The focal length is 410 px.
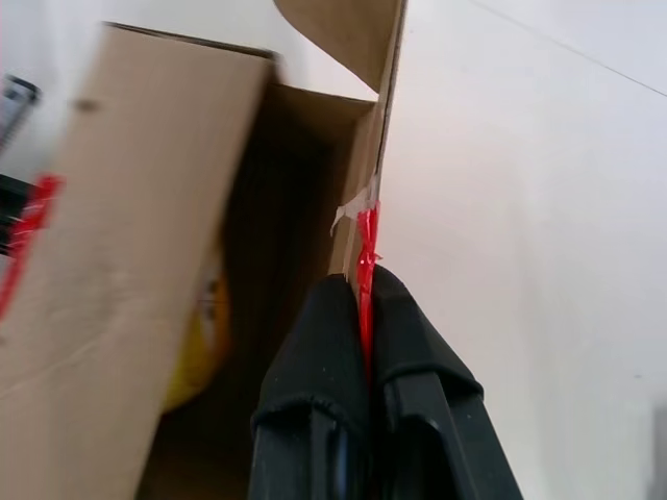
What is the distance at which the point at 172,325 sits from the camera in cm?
10.8

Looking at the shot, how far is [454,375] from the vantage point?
6.1cm

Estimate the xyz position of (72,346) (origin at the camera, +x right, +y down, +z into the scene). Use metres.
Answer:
(-0.066, 0.026, 0.107)

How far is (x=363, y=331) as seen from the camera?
68 mm

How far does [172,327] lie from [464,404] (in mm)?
77

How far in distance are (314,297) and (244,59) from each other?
8.0cm

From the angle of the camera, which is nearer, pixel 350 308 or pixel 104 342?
pixel 350 308

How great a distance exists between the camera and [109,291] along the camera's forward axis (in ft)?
0.356

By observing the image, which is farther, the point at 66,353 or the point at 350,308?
the point at 66,353

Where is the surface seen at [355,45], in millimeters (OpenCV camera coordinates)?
(9, -60, 121)

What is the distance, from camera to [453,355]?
0.064m

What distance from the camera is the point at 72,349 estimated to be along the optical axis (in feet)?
0.349

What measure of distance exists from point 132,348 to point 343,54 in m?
0.104

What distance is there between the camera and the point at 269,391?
6.0 cm

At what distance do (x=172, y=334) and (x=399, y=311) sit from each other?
2.63 inches

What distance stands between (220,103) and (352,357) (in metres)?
0.083

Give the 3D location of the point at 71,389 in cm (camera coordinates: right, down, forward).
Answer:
(-6.5, 3.6, 10.4)

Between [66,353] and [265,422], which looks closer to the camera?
[265,422]

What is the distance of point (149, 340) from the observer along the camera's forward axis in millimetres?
106

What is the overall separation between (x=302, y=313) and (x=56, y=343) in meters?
0.077

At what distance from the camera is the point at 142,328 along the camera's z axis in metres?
0.106
